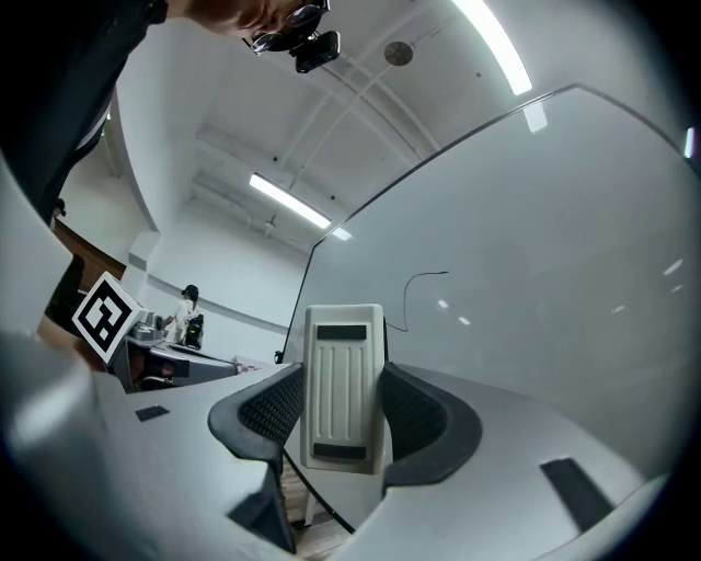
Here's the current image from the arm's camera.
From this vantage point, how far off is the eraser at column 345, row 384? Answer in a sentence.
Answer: In this image, the depth of the eraser at column 345, row 384 is roughly 3.6 in.
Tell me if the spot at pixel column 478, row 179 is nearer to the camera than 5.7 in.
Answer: no
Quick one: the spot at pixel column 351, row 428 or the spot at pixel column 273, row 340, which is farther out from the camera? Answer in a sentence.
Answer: For the spot at pixel column 273, row 340 versus the spot at pixel column 351, row 428, the deeper object is the spot at pixel column 273, row 340.
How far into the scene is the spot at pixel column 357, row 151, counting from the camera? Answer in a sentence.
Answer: The picture puts the spot at pixel column 357, row 151 at a depth of 73.9 in.
